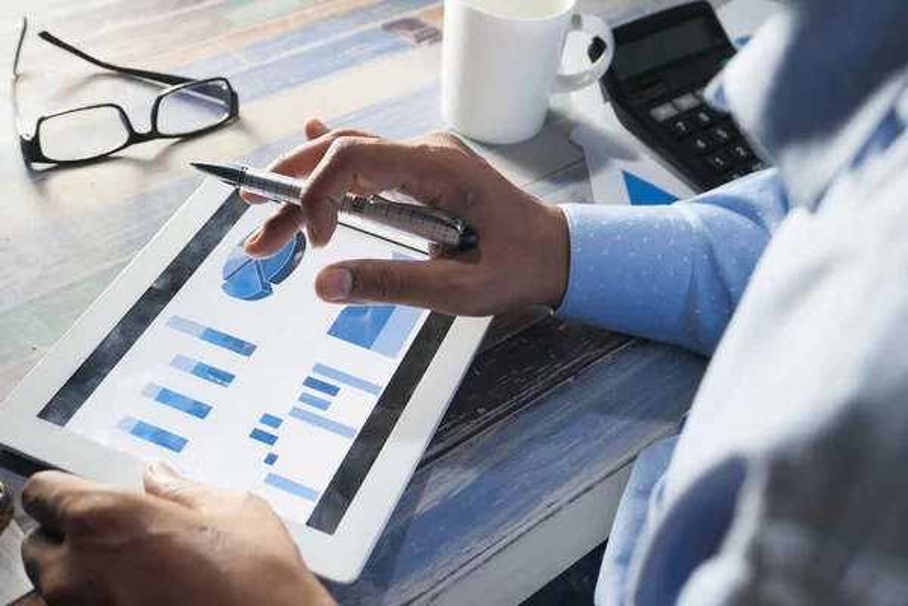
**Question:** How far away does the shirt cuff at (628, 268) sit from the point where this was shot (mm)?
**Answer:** 698 mm.

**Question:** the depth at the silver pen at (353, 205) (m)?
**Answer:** 0.653 m.

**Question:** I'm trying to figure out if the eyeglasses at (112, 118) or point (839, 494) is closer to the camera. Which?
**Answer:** Point (839, 494).

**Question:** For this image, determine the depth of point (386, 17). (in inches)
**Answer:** 34.6 in.

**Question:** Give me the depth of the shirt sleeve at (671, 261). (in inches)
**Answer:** 27.6 in.

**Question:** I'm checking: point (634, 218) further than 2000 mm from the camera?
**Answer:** No.

